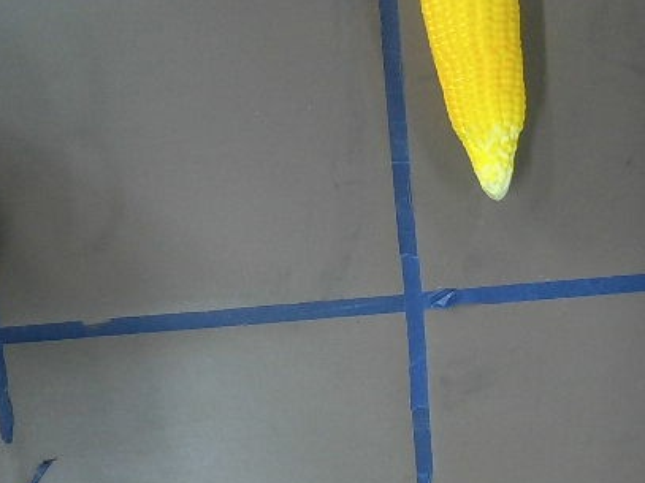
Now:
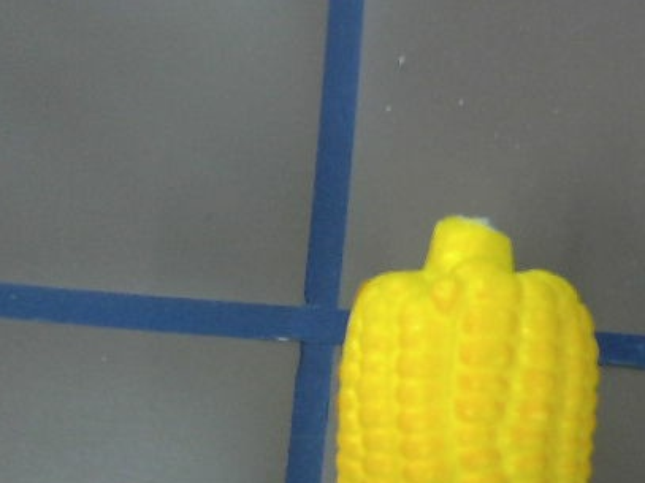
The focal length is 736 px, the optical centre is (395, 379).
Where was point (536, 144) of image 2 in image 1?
out of view
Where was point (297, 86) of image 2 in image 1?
out of view
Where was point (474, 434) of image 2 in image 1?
out of view
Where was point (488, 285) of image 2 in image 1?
out of view
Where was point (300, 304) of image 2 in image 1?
out of view
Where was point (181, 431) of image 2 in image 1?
out of view
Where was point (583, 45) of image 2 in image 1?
out of view
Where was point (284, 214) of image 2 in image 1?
out of view
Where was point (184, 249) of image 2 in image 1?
out of view
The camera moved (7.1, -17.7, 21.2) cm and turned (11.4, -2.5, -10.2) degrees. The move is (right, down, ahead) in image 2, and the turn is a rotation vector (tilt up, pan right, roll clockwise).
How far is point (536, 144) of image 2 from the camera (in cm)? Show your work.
In image 1: out of view, so can't triangulate
Depth ~ 20.1 cm
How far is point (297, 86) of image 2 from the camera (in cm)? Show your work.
In image 1: out of view, so can't triangulate
Depth ~ 20.6 cm
